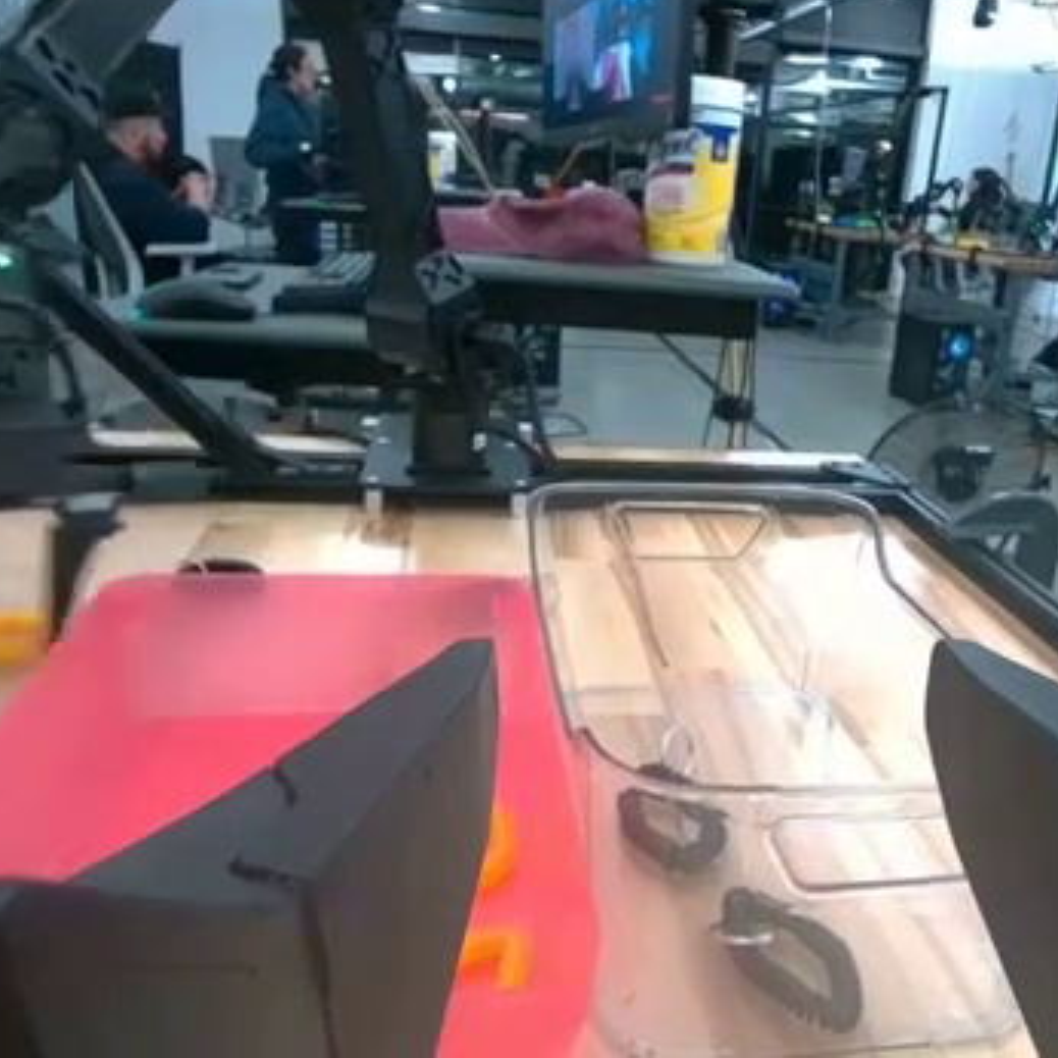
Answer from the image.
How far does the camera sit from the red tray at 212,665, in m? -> About 0.444 m
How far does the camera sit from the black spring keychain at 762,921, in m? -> About 0.359 m
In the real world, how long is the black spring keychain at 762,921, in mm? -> About 60 mm
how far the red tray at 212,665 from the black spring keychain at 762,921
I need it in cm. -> About 26.4 cm
